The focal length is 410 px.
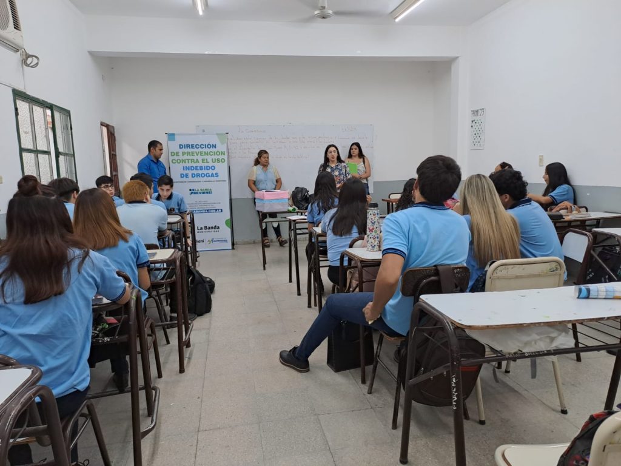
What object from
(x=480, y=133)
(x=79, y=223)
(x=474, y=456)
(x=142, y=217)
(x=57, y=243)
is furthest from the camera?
(x=480, y=133)

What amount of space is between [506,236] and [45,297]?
6.45 ft

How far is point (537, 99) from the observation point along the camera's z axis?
4875 millimetres

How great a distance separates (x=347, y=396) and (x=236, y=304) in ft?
5.76

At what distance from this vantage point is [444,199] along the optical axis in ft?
5.77

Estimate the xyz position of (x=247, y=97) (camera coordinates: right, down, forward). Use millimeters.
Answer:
(-1012, -2165, 6609)

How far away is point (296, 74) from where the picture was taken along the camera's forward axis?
6.71 meters

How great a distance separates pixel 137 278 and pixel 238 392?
0.81 m

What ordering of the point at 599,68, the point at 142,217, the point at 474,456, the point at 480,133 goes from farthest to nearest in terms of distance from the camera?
the point at 480,133 > the point at 599,68 > the point at 142,217 > the point at 474,456

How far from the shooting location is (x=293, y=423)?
1920mm

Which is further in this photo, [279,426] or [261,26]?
[261,26]

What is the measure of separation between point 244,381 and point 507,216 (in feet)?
5.47

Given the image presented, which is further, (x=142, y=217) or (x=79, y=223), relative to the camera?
(x=142, y=217)

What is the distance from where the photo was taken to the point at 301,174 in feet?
22.5

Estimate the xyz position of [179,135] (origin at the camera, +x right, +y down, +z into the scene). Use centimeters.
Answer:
(-189, -141, 596)

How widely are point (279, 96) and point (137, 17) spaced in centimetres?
227

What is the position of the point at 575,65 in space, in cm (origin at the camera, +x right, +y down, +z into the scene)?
(276, -175, 431)

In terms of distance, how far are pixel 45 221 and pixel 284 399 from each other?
4.58 ft

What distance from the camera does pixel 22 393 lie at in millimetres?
909

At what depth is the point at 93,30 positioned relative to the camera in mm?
5242

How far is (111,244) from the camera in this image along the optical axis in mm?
2076

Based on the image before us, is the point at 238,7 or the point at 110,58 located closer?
the point at 238,7

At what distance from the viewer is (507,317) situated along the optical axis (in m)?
1.25
